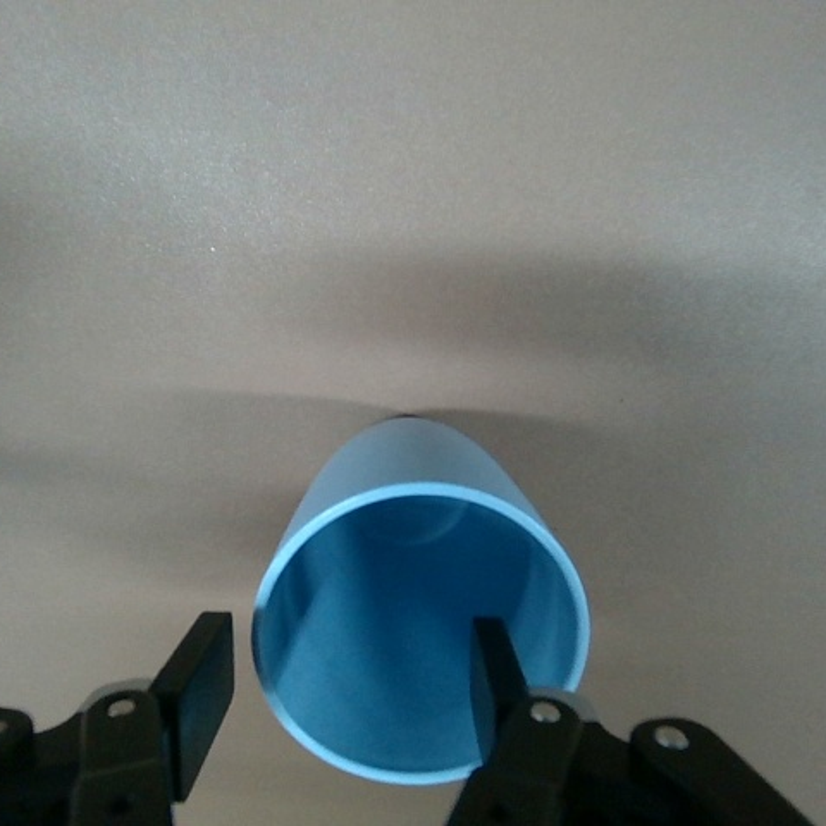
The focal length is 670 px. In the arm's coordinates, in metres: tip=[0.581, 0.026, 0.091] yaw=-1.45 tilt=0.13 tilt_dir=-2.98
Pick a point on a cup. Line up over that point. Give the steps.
Cup: at (413, 518)
Going straight down, the gripper lands at: (362, 539)
Offset right in the image ≈ 0.018 m
Offset up in the image ≈ 0.003 m
Image right, in the arm's axes = (cos(yaw), sin(yaw)) = (cos(-1.45), sin(-1.45)) = (0.121, -0.993)
Image up, in the arm's axes = (-sin(yaw), cos(yaw)) = (0.993, 0.121)
Move = offset right × image right + offset up × image up = 0.018 × (0.121, -0.993) + 0.003 × (0.993, 0.121) = (0.005, -0.018) m
Target = tip + move = (0.581, 0.026) + (0.005, -0.018) = (0.586, 0.008) m
Length of the move = √(0.005² + (-0.018)²) = 0.019 m
Lined up already (within 0.02 m)? 0.019 < 0.02, so yes
